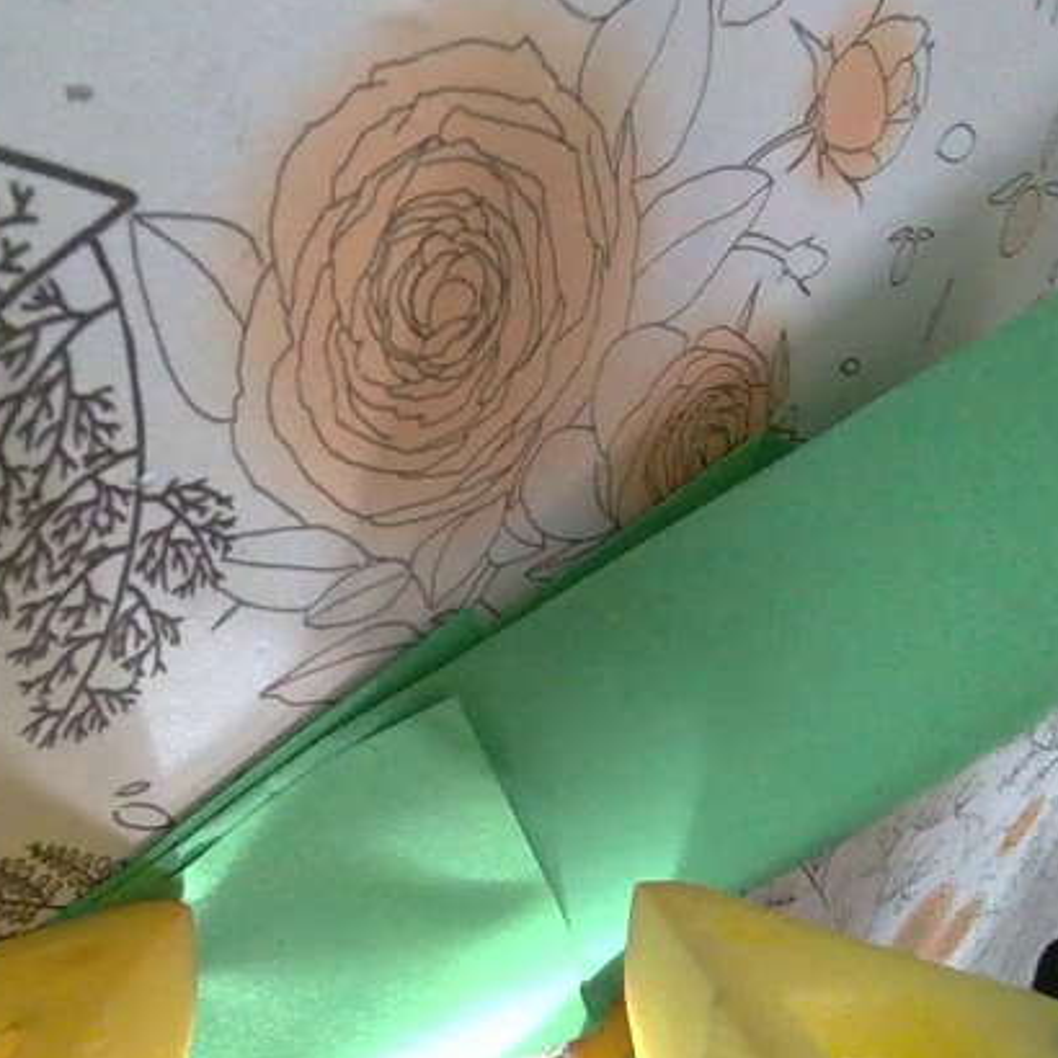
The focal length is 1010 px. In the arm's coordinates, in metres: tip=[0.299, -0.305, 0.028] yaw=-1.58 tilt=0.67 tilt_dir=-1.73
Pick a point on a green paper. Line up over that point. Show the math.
Green paper: pixel (380, 943)
Where the gripper would land: (352, 883)
Gap right in the picture ~ 0.002 m
Gap up in the picture ~ -0.010 m
Picture right, in the arm's axes = (cos(yaw), sin(yaw)) = (cos(-1.58), sin(-1.58)) = (-0.009, -1.000)
Picture up, in the arm's axes = (-sin(yaw), cos(yaw)) = (1.000, -0.009)
Move = gap right * picture right + gap up * picture up = 0.002 * (-0.009, -1.000) + (-0.010) * (1.000, -0.009) = (-0.010, -0.002) m
Target = tip + move = (0.299, -0.305) + (-0.010, -0.002) = (0.289, -0.307) m
Length of the move = sqrt((-0.010)**2 + (-0.002)**2) = 0.010 m
Lined up to begin with (within 0.02 m)? 0.010 < 0.02, so yes
